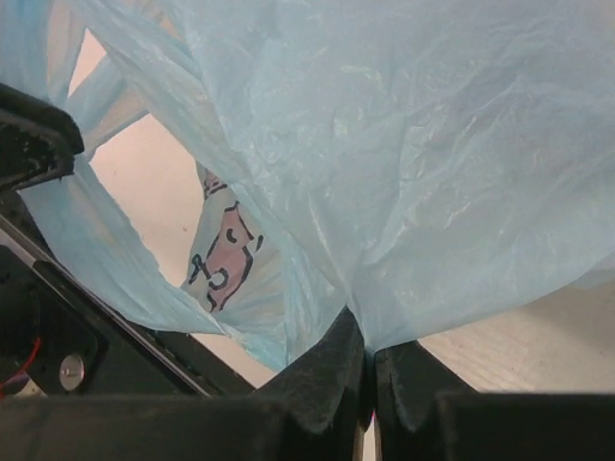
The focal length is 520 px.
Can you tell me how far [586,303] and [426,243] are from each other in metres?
0.16

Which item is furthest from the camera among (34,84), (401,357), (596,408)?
(34,84)

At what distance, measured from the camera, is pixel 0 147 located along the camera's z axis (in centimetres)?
16.2

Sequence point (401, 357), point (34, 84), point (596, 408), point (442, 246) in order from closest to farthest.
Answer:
point (596, 408)
point (401, 357)
point (442, 246)
point (34, 84)

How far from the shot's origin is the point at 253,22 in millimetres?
180

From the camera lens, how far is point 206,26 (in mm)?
180

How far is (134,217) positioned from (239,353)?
0.16 metres

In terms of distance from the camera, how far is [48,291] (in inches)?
19.44

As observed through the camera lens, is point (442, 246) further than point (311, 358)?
Yes

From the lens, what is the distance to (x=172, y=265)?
0.42 m

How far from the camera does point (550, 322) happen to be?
0.26m

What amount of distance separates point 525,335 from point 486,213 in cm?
15.0

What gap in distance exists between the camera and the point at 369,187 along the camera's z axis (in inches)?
5.97

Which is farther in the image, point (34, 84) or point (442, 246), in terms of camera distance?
point (34, 84)

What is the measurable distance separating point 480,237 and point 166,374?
322 mm

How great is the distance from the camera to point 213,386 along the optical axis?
1.239 ft

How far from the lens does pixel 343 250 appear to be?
142 millimetres

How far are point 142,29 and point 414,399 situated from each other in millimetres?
162

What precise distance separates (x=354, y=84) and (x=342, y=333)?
0.293 ft

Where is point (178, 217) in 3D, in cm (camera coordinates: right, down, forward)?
(-10.0, -1.0, 43.0)

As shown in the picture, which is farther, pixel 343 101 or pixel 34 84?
pixel 34 84

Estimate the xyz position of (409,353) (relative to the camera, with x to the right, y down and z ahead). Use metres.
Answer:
(0.020, 0.024, 0.097)

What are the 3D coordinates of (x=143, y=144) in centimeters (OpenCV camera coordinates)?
(-13.8, -7.3, 47.1)
